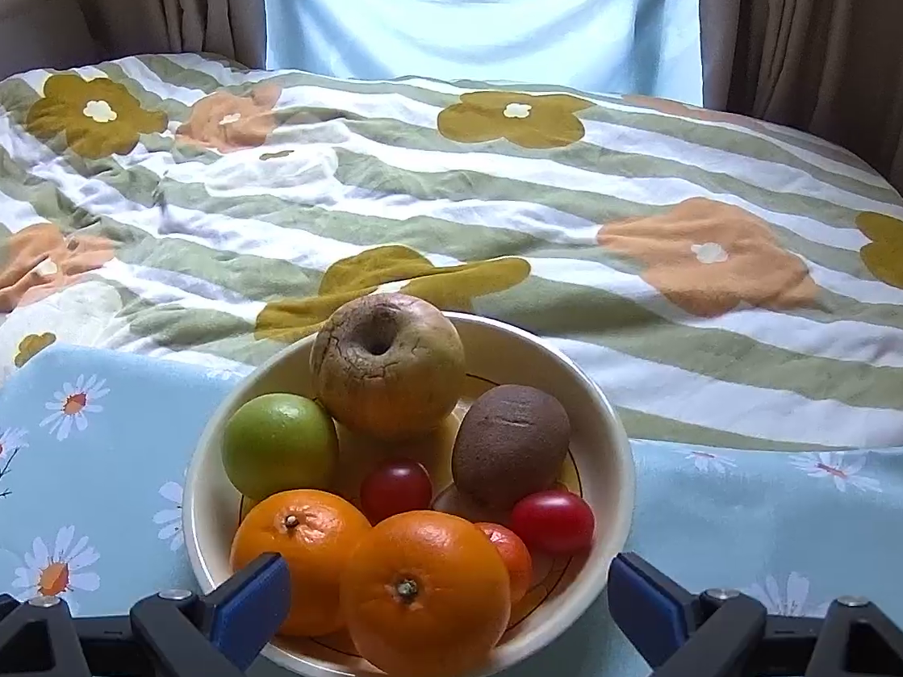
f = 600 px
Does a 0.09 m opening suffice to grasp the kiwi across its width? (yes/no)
yes
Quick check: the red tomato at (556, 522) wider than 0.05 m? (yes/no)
no
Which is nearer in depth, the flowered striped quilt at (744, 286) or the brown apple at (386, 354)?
the brown apple
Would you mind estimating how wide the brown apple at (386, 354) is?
roughly 0.070 m
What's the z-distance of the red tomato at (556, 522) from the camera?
roughly 0.238 m
